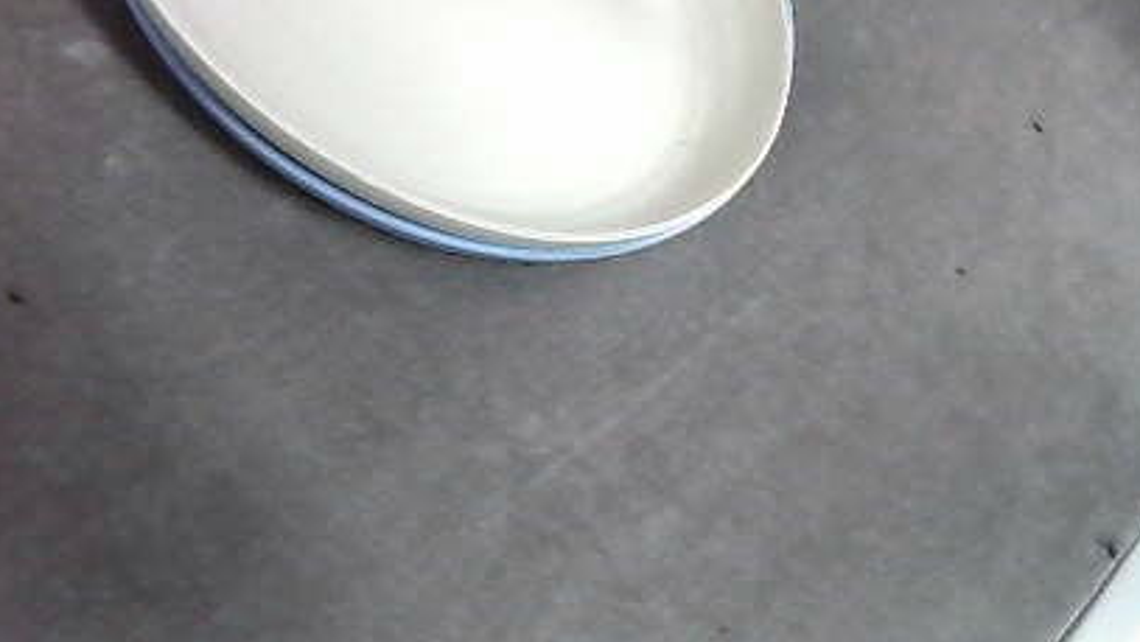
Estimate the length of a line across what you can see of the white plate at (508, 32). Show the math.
Real size ≈ 18.8 cm
Edge pixels: (147, 26), (791, 26)
Apparent size = 791 - 147 = 644 px
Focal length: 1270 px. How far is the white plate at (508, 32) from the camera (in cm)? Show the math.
Distance = focal length * real size / apparent size = 1270 * 18.8 / 644 = 37.1 cm
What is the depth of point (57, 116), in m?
0.310
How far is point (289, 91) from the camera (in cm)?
33.3
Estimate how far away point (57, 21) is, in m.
0.318
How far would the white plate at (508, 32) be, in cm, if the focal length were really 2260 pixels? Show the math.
Distance = focal length * real size / apparent size = 2260 * 18.8 / 644 = 66.0 cm
